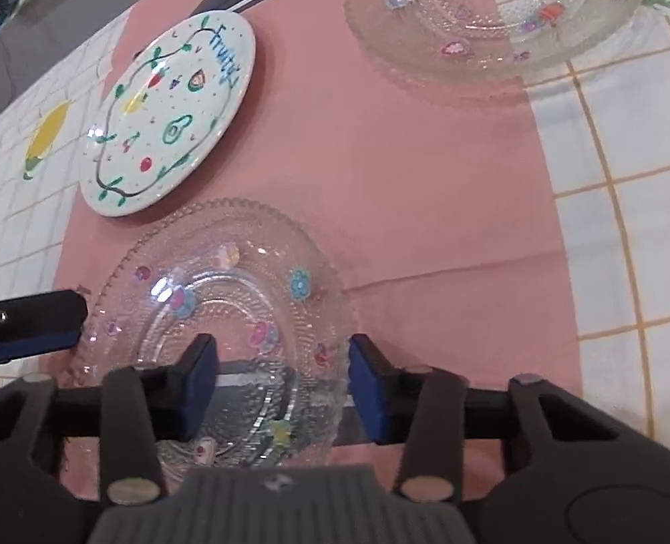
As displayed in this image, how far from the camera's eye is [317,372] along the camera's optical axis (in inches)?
6.85

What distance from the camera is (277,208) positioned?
0.210 m

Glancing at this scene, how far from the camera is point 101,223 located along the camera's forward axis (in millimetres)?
279

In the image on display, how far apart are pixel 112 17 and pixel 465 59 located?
1605 millimetres

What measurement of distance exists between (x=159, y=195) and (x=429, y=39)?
14.9cm

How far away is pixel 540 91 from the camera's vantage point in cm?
16.6

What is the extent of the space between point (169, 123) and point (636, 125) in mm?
237

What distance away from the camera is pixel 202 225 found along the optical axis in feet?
0.720

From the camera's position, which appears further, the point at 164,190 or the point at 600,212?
the point at 164,190

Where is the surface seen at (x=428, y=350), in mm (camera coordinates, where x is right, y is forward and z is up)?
(30, 159, -25)

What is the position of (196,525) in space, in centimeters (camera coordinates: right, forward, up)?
(-1.5, 5.1, -2.9)

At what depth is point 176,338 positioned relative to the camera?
209 millimetres

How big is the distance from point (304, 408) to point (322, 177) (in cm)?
9.3

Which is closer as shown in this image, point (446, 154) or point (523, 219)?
point (523, 219)

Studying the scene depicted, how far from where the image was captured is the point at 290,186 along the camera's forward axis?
0.210m

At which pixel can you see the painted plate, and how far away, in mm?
[170, 111], 272 mm

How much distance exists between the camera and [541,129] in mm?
161

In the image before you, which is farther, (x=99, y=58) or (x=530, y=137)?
(x=99, y=58)

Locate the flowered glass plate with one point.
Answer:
[222,292]
